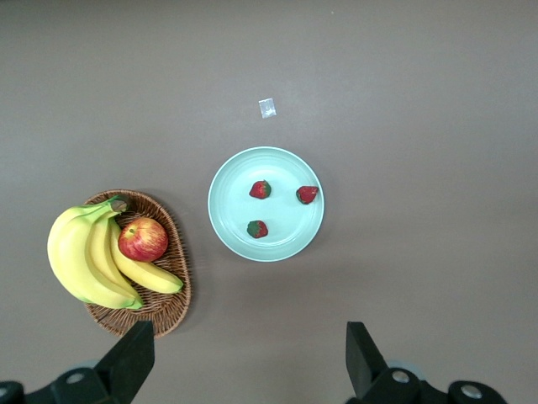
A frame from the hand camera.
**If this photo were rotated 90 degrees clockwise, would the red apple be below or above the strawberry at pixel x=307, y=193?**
above

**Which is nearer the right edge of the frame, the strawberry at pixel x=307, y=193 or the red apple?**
the strawberry

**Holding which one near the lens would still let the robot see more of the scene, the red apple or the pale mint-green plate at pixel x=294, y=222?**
the red apple

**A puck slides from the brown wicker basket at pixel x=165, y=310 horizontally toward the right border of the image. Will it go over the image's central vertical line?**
yes

